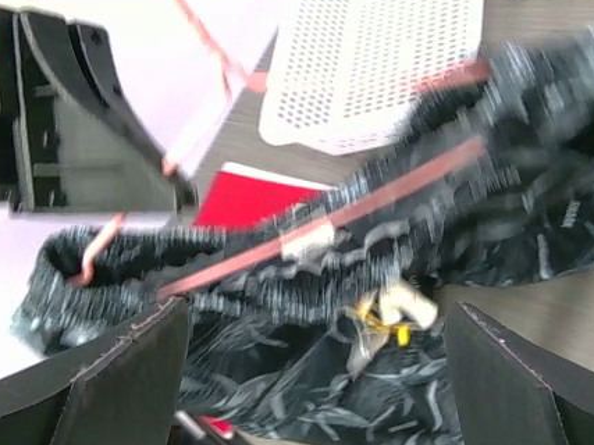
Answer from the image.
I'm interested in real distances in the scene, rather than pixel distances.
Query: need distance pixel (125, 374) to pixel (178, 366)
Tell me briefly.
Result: approx 0.038m
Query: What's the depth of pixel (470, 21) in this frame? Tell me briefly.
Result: Roughly 0.539m.
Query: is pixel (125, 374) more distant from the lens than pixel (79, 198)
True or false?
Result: false
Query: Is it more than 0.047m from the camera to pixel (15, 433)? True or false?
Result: true
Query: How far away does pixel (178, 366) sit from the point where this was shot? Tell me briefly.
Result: 0.140m from the camera.
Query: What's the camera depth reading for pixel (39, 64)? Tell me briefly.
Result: It's roughly 0.266m from the lens.
